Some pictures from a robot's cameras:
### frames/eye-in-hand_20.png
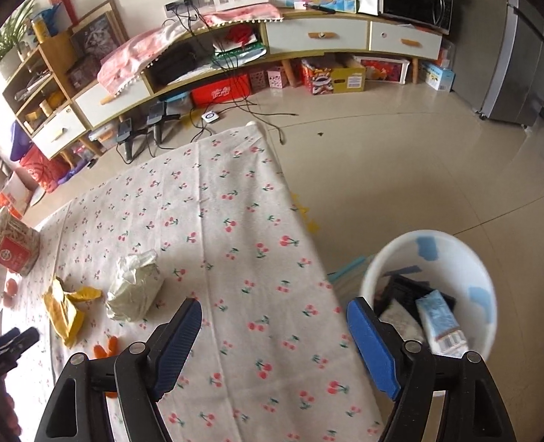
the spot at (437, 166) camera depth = 0.67 m
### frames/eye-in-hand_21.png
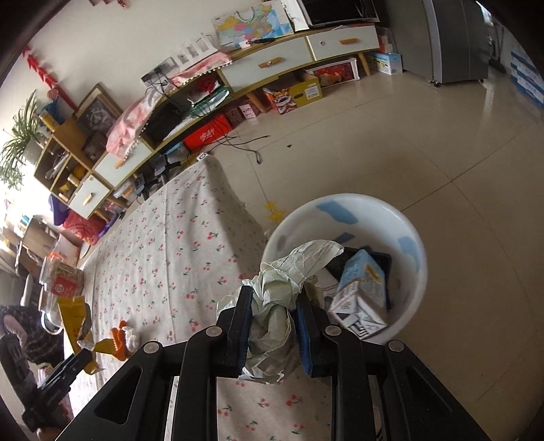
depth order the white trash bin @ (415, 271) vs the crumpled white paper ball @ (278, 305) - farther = the white trash bin
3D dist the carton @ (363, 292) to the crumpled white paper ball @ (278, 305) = 0.10 m
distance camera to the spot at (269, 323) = 0.10 m
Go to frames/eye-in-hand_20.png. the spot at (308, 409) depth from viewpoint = 0.15 m
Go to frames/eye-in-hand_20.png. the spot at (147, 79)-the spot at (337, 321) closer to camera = the spot at (337, 321)
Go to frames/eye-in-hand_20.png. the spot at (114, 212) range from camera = 0.30 m
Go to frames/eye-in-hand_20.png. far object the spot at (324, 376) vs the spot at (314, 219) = the spot at (314, 219)
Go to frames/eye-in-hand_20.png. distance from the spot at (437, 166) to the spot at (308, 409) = 0.85 m
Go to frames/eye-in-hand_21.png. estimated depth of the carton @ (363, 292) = 0.17 m
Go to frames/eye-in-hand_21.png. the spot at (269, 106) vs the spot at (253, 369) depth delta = 0.95 m
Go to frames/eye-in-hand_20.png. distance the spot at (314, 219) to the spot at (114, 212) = 0.47 m
